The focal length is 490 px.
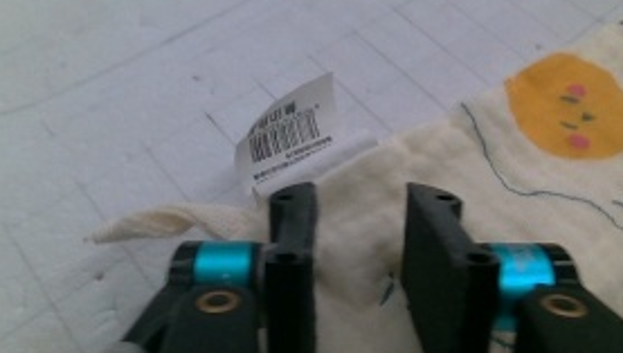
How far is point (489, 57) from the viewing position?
0.165 metres

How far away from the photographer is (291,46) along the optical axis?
160mm

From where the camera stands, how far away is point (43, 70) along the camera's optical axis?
0.146 meters

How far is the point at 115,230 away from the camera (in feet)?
0.392

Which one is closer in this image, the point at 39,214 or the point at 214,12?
the point at 39,214

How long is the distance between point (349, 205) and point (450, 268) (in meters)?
0.033

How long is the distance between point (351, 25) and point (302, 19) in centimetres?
1.7

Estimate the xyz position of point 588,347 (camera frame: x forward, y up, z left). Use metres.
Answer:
(0.060, -0.022, -0.035)

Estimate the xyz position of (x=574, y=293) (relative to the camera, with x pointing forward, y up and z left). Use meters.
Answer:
(0.071, -0.017, -0.039)

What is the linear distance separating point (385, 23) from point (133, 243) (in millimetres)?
109

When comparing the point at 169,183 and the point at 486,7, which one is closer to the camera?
the point at 169,183

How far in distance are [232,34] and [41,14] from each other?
61 millimetres

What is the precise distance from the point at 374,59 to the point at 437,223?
89 millimetres

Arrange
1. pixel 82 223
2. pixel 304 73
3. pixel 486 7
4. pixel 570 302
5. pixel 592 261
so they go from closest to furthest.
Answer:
pixel 570 302
pixel 592 261
pixel 82 223
pixel 304 73
pixel 486 7

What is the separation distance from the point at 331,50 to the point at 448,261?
102 millimetres

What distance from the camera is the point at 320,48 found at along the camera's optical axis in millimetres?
161

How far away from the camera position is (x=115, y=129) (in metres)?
0.137

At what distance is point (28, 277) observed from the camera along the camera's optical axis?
11.3 centimetres

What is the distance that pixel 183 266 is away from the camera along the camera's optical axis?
0.079 metres

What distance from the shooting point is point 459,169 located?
0.121 meters

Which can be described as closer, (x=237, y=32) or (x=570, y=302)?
(x=570, y=302)

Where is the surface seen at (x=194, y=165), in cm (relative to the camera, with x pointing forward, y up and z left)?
(13.3, 0.3, 3.2)

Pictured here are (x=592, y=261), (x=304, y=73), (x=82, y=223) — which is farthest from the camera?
(x=304, y=73)
